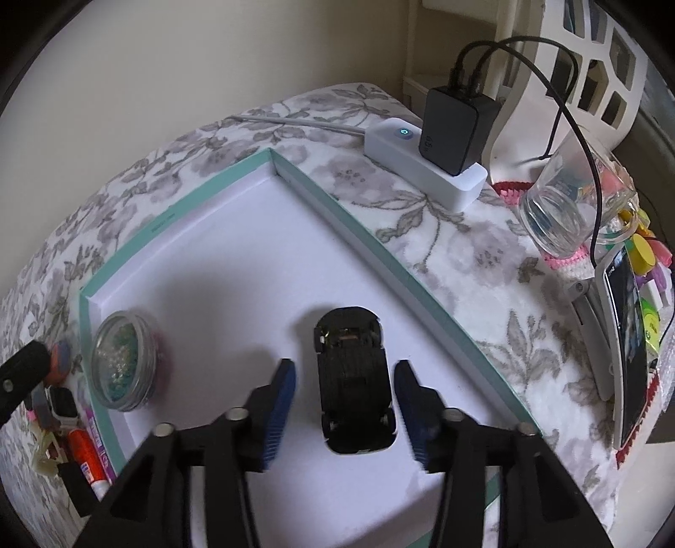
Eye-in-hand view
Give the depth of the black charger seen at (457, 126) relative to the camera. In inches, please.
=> 5.3 in.
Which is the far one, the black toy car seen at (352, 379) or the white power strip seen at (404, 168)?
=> The white power strip.
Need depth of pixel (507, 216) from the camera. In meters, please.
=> 0.193 m.
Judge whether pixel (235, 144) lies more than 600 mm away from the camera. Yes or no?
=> No.
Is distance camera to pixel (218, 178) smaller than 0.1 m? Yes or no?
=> No.
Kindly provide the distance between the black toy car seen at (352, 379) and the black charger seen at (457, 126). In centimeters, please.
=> 17.2 cm.
